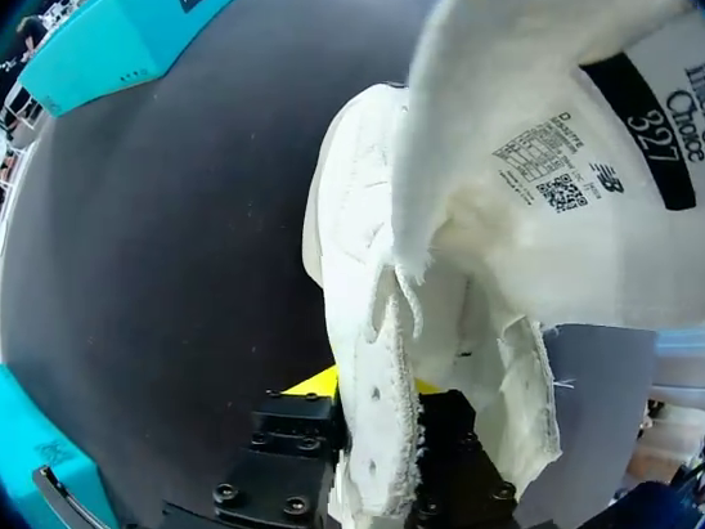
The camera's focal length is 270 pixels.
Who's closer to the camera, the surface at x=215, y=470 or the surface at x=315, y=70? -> The surface at x=215, y=470
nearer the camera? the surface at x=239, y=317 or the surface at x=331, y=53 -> The surface at x=239, y=317
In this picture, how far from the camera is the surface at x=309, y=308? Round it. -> 0.16 m
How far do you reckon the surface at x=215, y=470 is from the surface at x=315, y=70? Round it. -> 0.33 m
